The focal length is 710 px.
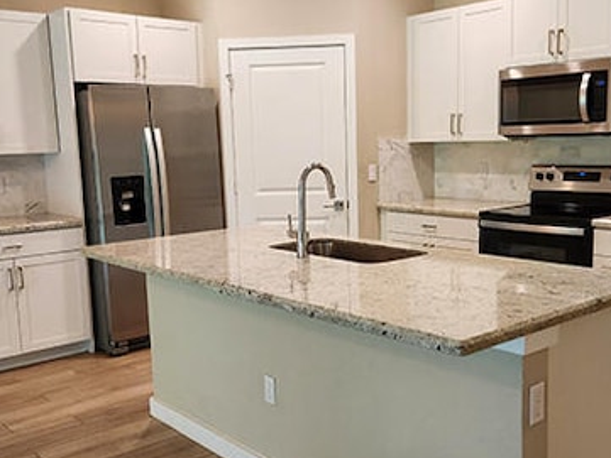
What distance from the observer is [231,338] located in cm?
296

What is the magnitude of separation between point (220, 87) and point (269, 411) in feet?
9.00

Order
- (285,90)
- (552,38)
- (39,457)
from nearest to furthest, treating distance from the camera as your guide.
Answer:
(39,457) < (552,38) < (285,90)

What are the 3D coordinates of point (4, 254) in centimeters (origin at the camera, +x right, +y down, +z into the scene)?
(-180, 15, 430)

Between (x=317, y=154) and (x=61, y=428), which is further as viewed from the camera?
(x=317, y=154)

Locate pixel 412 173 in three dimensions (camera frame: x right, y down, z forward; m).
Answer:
(0.79, -0.41, 5.23)

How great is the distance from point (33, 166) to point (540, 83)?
3.37 metres

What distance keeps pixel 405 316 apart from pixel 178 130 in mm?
3221

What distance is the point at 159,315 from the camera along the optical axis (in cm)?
346

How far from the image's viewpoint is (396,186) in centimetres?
514

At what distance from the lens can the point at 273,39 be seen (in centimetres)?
483

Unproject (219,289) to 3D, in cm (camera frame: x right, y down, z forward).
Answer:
(-29, 21, 241)

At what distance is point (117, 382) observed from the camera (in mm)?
4136

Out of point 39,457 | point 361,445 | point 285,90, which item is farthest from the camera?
point 285,90

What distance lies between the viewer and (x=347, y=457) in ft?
8.05

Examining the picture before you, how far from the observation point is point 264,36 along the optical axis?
191 inches

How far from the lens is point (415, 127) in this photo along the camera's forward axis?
201 inches

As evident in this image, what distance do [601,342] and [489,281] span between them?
39cm

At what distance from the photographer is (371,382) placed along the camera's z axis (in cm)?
233

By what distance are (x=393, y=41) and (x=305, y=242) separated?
2.66 meters

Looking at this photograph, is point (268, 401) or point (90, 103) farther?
point (90, 103)

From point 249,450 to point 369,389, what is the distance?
84 cm
